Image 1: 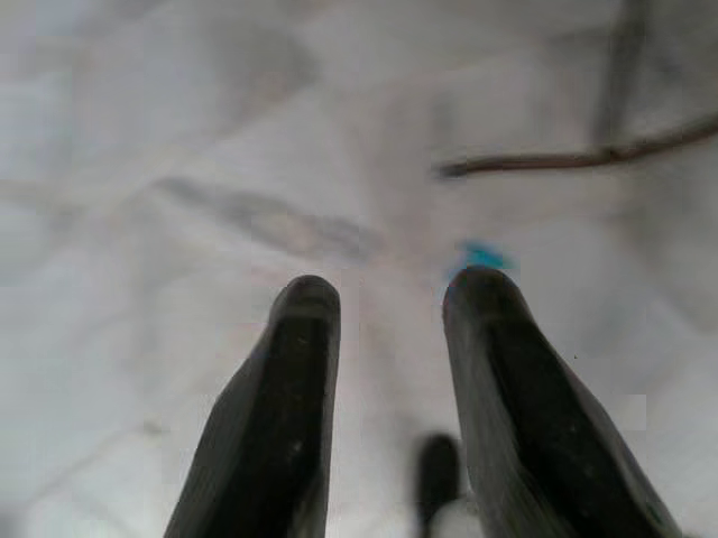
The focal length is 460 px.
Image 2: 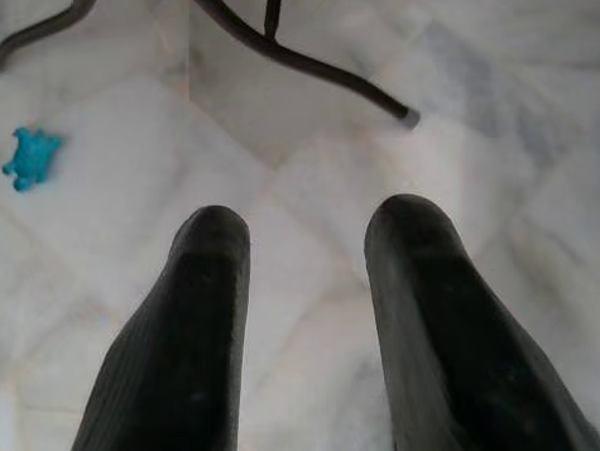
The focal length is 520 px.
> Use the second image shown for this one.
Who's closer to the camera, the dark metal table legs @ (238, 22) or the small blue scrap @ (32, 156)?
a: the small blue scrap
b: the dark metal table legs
b
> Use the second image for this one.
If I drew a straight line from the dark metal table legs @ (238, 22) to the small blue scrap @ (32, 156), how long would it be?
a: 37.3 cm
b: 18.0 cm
a
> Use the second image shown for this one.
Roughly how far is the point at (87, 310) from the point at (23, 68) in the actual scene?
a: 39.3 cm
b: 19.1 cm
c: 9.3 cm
a
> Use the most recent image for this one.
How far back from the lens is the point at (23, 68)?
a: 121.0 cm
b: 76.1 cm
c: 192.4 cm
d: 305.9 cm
b
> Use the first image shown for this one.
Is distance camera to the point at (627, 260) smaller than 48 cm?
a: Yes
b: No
b
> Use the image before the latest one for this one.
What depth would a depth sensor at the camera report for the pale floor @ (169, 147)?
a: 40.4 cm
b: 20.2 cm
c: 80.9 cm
c
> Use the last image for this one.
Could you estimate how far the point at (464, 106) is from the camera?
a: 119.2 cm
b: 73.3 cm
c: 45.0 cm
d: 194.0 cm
b
